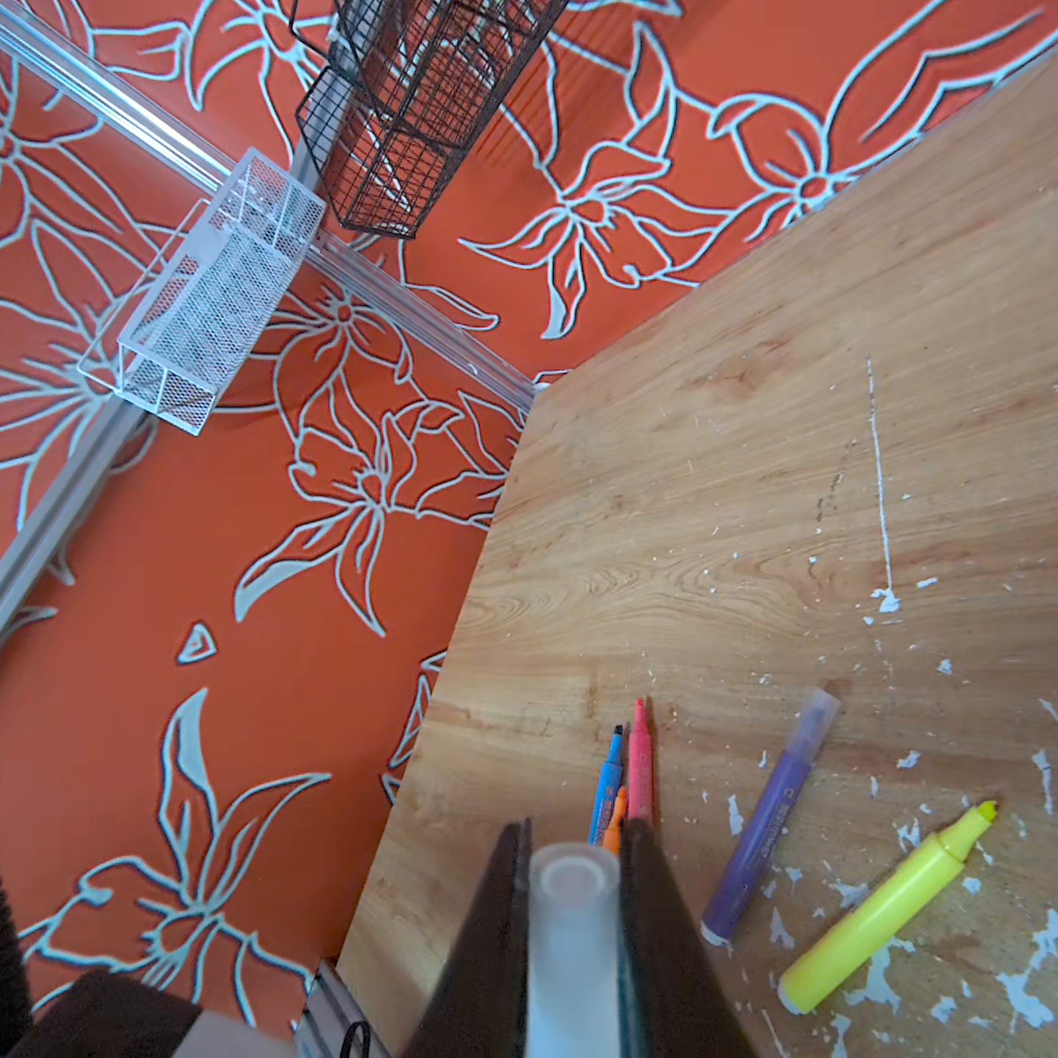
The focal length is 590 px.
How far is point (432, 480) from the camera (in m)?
0.84
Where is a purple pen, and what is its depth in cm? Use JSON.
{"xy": [751, 857], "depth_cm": 30.5}
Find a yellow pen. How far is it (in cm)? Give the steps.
Pixel: (869, 927)
Endpoints: (784, 1006), (996, 806)
Apparent size = sqrt((996 - 784)^2 + (1006 - 806)^2) = 291 px
Physical size: about 12.2 cm
Distance = focal length * physical size / apparent size = 590 * 12.2 / 291 = 24.7 cm
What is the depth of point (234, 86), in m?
0.63
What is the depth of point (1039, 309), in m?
0.32
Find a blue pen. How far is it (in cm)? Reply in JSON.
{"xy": [616, 751], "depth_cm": 41.8}
